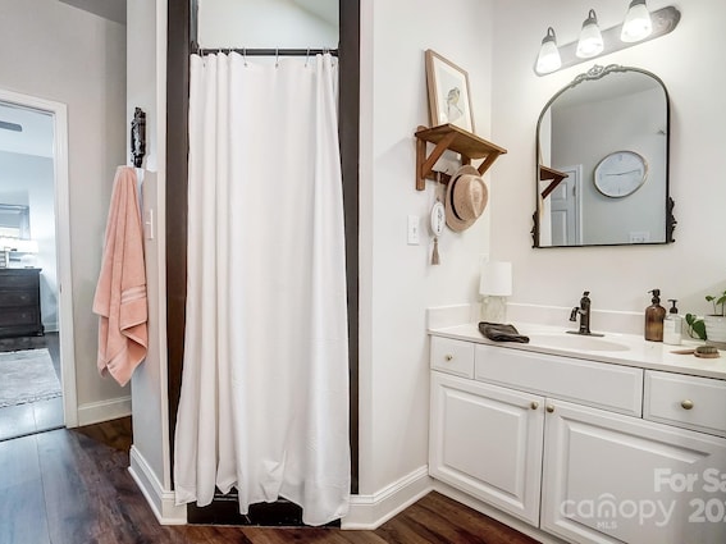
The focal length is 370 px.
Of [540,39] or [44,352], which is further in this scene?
[44,352]

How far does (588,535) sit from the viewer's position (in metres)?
1.34

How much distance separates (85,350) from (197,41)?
7.53ft

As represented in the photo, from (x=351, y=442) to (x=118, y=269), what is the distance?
4.33ft

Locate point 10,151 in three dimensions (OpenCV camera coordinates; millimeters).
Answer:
(-5172, -1772, 5620)

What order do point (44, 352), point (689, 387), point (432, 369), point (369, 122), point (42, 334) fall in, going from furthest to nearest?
point (42, 334), point (44, 352), point (432, 369), point (369, 122), point (689, 387)

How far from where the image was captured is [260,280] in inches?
62.6

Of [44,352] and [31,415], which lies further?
[44,352]

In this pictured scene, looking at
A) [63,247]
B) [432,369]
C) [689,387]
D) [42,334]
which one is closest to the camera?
[689,387]

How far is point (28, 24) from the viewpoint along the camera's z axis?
247 cm

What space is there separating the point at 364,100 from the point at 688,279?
1.60 metres

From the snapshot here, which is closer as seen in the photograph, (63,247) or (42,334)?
(63,247)

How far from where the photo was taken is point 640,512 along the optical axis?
1226 millimetres

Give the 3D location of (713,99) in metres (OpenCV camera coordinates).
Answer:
(1.46, -0.72, 1.48)

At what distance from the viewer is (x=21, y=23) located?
245cm

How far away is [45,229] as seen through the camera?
6065 mm

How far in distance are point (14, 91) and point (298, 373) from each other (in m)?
2.65

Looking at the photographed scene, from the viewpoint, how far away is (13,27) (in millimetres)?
2425

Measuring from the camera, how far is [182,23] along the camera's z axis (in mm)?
1580

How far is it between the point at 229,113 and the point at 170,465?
5.06 feet

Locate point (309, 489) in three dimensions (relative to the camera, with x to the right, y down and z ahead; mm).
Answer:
(-220, 904, 1538)

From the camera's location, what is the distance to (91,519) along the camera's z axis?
1667 mm

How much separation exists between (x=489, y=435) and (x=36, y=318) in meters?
6.87
